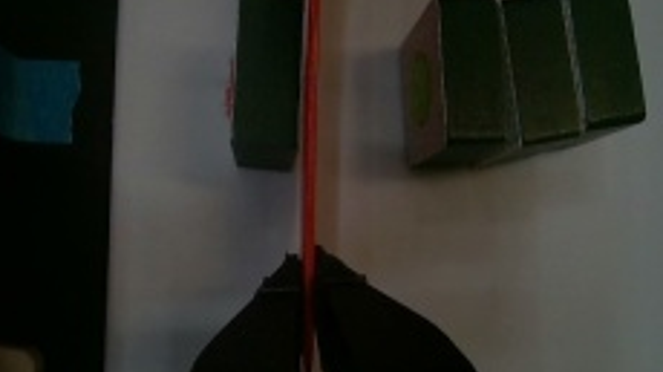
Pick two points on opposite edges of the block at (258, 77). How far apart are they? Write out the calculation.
True size ≈ 1.6 cm
Edges: (234, 77), (297, 79)
Size in pixels = sqrt((297 - 234)^2 + (79 - 77)^2) = 63 px
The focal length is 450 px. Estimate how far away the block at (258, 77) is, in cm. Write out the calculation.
Distance from the camera = focal length * true size / size in pixels = 450 * 1.6 / 63 = 11.4 cm
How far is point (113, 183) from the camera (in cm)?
14.7
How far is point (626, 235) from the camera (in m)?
0.16
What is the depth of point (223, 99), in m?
0.15
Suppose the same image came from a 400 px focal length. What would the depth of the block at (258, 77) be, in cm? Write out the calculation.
Distance from the camera = focal length * true size / size in pixels = 400 * 1.6 / 63 = 10.2 cm
